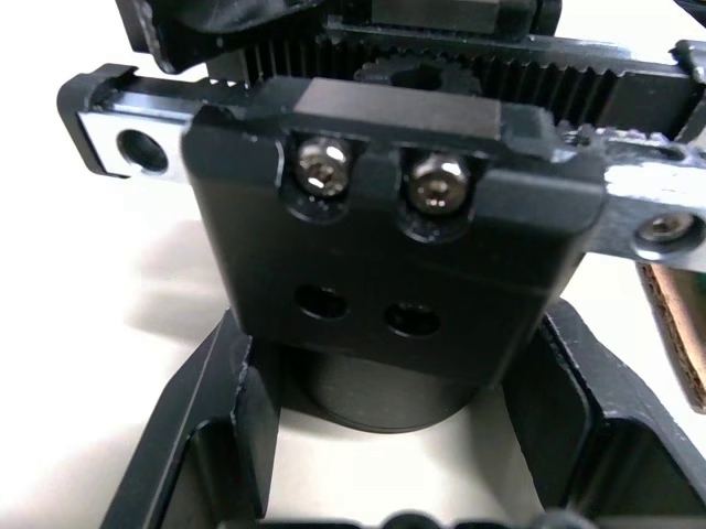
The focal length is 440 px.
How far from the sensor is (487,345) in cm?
4.9

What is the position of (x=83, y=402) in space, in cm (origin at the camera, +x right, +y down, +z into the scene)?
(-5.4, 2.9, 8.7)

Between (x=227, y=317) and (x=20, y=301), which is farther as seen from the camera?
(x=20, y=301)

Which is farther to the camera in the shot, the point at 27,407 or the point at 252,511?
the point at 27,407

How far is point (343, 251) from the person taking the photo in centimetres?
4.6

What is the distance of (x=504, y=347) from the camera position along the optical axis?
49mm

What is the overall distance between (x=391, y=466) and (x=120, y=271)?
0.08 m

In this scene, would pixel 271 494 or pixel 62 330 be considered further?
pixel 62 330

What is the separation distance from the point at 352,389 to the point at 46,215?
11.0 centimetres

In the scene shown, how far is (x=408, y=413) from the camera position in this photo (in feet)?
0.25

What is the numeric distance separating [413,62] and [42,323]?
0.330ft

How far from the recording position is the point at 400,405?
2.82 inches

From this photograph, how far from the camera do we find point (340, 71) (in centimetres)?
6.0

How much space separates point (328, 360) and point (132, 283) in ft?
0.21

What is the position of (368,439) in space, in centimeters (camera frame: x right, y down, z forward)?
(0.4, 3.5, 8.3)

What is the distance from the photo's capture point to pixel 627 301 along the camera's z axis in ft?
0.34

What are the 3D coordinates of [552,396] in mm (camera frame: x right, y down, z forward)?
(31, 20, 64)

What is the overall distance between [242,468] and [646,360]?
9.0cm

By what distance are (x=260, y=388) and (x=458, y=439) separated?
0.04 meters

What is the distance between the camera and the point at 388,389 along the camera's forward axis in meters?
0.07

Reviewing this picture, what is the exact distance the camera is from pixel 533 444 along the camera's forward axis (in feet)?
0.23
